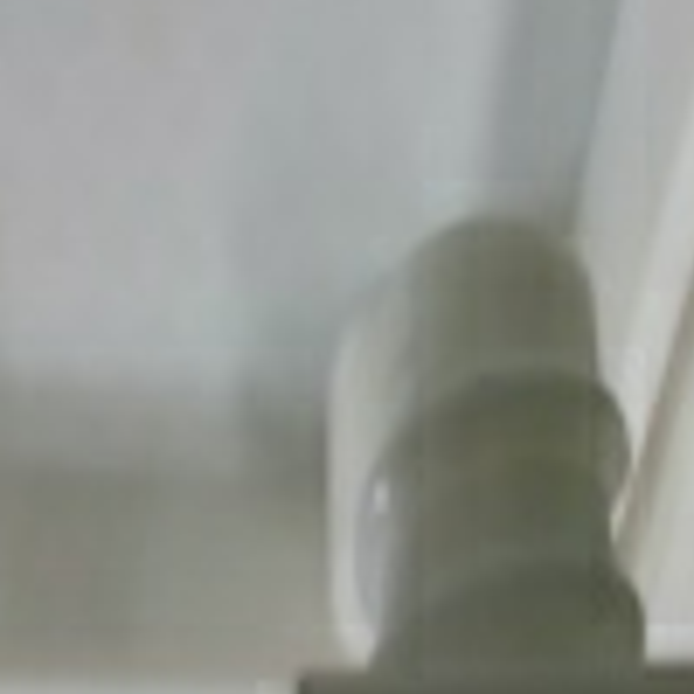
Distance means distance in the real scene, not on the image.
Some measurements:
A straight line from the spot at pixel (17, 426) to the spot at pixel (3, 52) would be 4.4 centimetres long.
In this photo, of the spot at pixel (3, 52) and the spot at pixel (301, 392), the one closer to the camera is the spot at pixel (3, 52).
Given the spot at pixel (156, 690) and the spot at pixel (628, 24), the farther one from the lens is the spot at pixel (156, 690).
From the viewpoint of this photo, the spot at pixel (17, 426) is 18.5 centimetres away.
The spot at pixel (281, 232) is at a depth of 16.7 centimetres.
